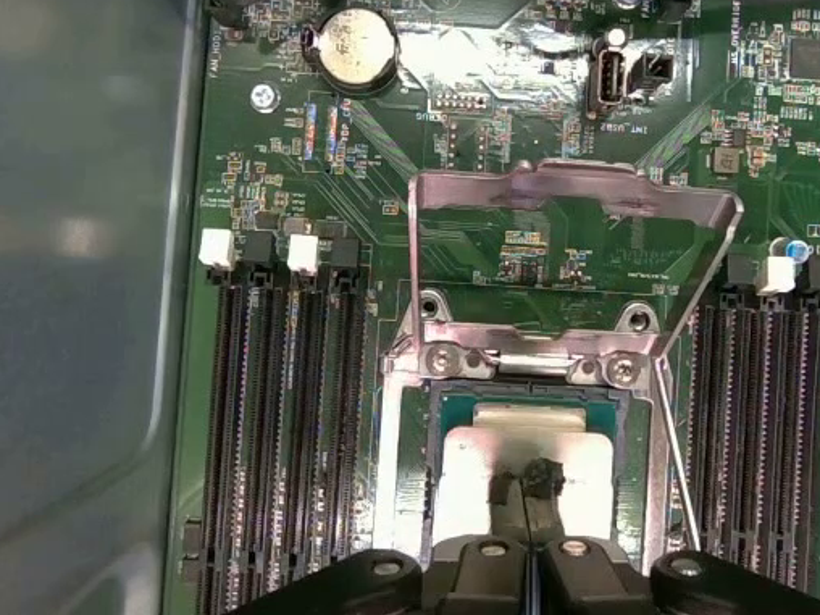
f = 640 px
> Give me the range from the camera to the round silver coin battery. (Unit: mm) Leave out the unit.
165
